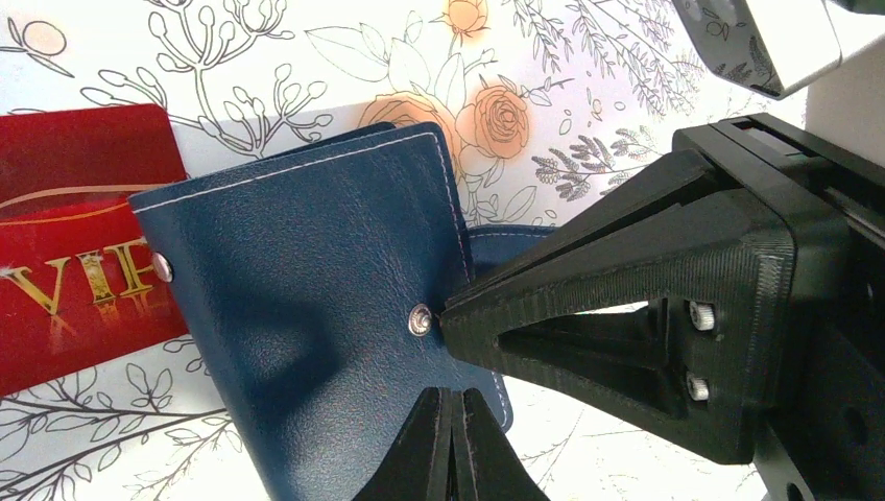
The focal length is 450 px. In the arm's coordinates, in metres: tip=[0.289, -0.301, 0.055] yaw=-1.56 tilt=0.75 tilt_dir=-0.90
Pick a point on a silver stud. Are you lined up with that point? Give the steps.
Silver stud: pixel (419, 317)
Going straight down, the gripper lands at: (385, 378)
Offset right in the picture ≈ 0.010 m
Offset up in the picture ≈ 0.015 m
Picture right, in the arm's axes = (cos(yaw), sin(yaw)) = (cos(-1.56), sin(-1.56)) = (0.011, -1.000)
Picture up, in the arm's axes = (-sin(yaw), cos(yaw)) = (1.000, 0.011)
Move = offset right × picture right + offset up × picture up = 0.010 × (0.011, -1.000) + 0.015 × (1.000, 0.011) = (0.015, -0.010) m
New position = tip + move = (0.289, -0.301) + (0.015, -0.010) = (0.304, -0.311) m
Distance to move = √(0.015² + (-0.010)²) = 0.018 m
Lined up (within 0.02 m)? 0.018 < 0.02, so yes
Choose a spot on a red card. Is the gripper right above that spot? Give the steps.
Red card: pixel (87, 307)
Going straight down, the gripper lands at: (385, 378)
Offset right in the picture ≈ -0.064 m
Offset up in the picture ≈ 0.023 m
Picture right, in the arm's axes = (cos(yaw), sin(yaw)) = (cos(-1.56), sin(-1.56)) = (0.011, -1.000)
Picture up, in the arm's axes = (-sin(yaw), cos(yaw)) = (1.000, 0.011)
Move = offset right × picture right + offset up × picture up = -0.064 × (0.011, -1.000) + 0.023 × (1.000, 0.011) = (0.022, 0.064) m
New position = tip + move = (0.289, -0.301) + (0.022, 0.064) = (0.311, -0.237) m
Distance to move = √(0.022² + 0.064²) = 0.068 m
Lined up (within 0.02 m)? 0.068 ≥ 0.02, so no
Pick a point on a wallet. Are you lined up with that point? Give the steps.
Wallet: pixel (311, 240)
Going straight down, the gripper lands at: (385, 378)
Offset right in the picture ≈ -0.021 m
Offset up in the picture ≈ 0.036 m
Picture right, in the arm's axes = (cos(yaw), sin(yaw)) = (cos(-1.56), sin(-1.56)) = (0.011, -1.000)
Picture up, in the arm's axes = (-sin(yaw), cos(yaw)) = (1.000, 0.011)
Move = offset right × picture right + offset up × picture up = -0.021 × (0.011, -1.000) + 0.036 × (1.000, 0.011) = (0.036, 0.021) m
New position = tip + move = (0.289, -0.301) + (0.036, 0.021) = (0.325, -0.280) m
Distance to move = √(0.036² + 0.021²) = 0.042 m
Lined up (within 0.02 m)? 0.042 ≥ 0.02, so no
